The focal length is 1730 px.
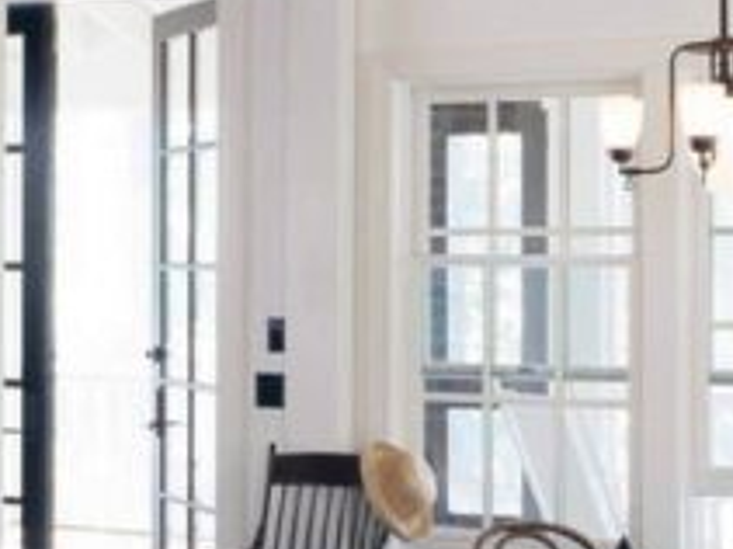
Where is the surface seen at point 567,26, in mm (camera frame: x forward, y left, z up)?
(5276, -617, 761)

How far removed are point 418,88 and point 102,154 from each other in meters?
3.52

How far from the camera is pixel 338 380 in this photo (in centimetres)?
546

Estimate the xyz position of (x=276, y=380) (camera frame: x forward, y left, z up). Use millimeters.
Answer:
(5563, 291, -339)

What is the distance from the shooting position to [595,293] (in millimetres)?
5341

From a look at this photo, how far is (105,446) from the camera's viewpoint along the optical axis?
29.5 ft

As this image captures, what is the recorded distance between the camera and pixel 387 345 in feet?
18.0

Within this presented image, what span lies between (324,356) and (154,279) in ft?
2.99

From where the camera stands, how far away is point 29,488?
608cm

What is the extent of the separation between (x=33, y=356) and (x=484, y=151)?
177cm

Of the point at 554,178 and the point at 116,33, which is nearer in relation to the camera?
the point at 554,178

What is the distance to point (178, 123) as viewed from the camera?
5.97 metres

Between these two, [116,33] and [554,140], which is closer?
[554,140]

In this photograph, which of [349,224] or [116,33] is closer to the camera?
[349,224]

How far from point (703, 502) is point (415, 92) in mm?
1561

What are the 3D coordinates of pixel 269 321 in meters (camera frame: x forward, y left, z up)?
(5.58, 0.31, -0.15)

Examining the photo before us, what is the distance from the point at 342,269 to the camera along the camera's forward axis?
546cm

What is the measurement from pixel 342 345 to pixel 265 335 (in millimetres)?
277

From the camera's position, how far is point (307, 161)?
5479 millimetres

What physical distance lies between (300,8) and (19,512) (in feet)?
6.80

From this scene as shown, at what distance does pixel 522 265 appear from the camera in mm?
5416
